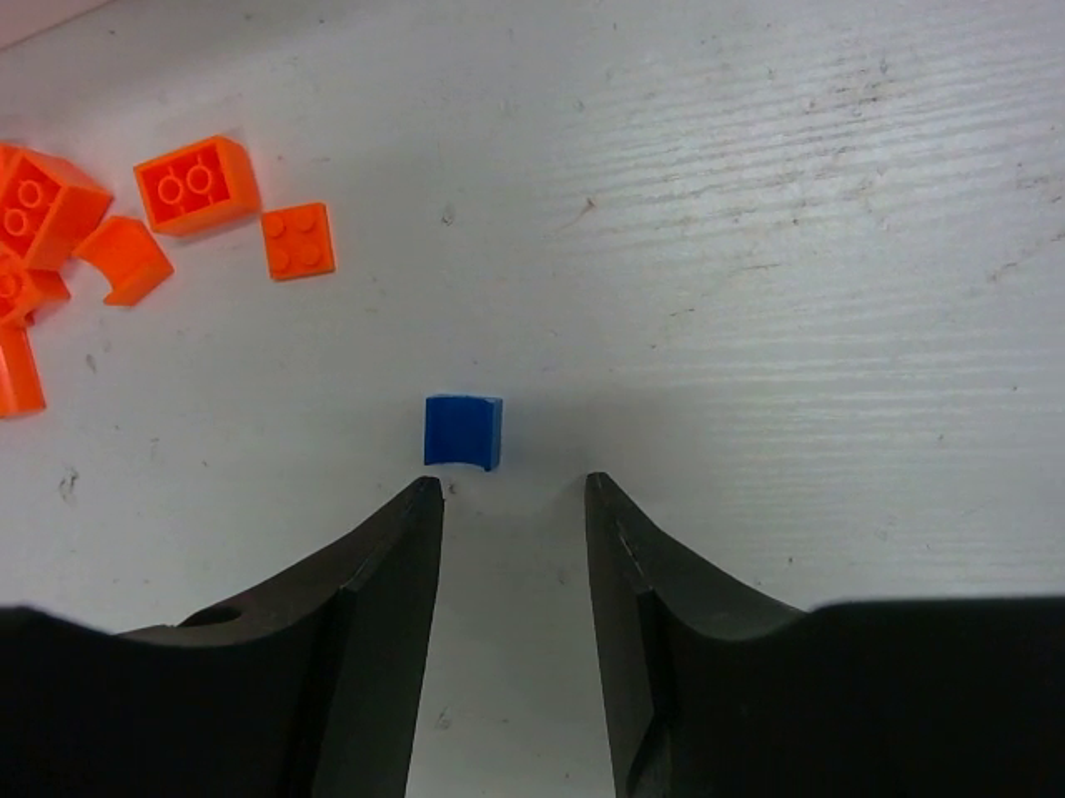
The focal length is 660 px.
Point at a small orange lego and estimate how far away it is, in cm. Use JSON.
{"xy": [297, 240], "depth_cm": 15.5}
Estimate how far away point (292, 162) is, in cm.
15.6
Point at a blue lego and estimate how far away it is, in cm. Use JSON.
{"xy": [463, 424], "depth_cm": 15.0}
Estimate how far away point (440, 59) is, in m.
0.147
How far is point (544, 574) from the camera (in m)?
0.157
